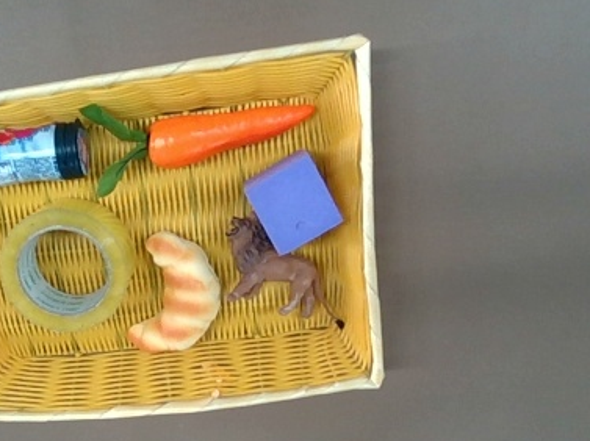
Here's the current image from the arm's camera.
<question>If each were laid down on its own shelf, which would need the longer shelf, the tape or the yellow basket @ (17, 371)?</question>
<answer>The yellow basket.</answer>
<question>The yellow basket @ (17, 371) is bigger than the tape in real life: true or false?</question>
<answer>True.</answer>
<question>Should someone behind the camera, looking the same way, grab the tape with their left or right hand if they want to reach across their body?</question>
<answer>Right.</answer>
<question>Reading this image like a line of English text, which would you reach first, the tape or the croissant?</question>
<answer>The tape.</answer>
